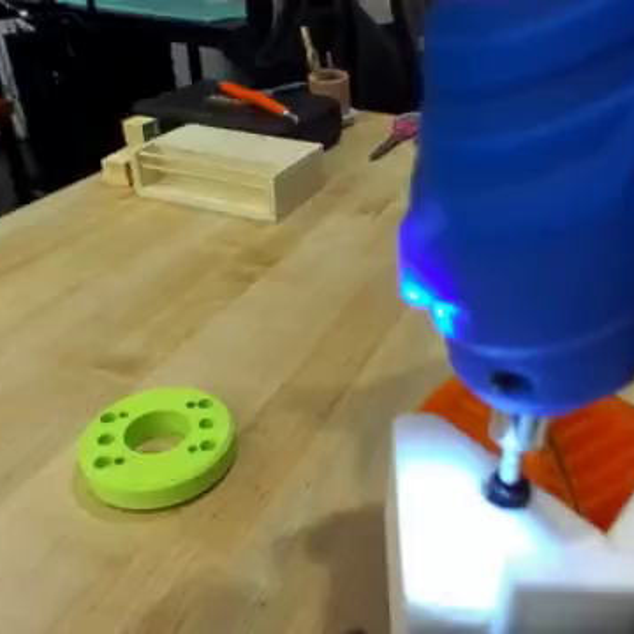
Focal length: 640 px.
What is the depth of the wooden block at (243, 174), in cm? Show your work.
Real size ≈ 21.0 cm
Opposite edges: (135, 158), (320, 186)
Apparent size = √((320 − 135)² + (186 − 158)²) = 187 px
Distance = focal length × real size / apparent size = 640 × 21.0 / 187 = 71.9 cm
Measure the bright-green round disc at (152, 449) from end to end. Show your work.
Real size ≈ 8.5 cm
Opposite edges: (83, 473), (233, 423)
Apparent size = √((233 − 83)² + (473 − 423)²) = 158 px
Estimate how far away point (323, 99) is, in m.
0.866
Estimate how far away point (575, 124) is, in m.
0.095
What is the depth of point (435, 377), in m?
0.457
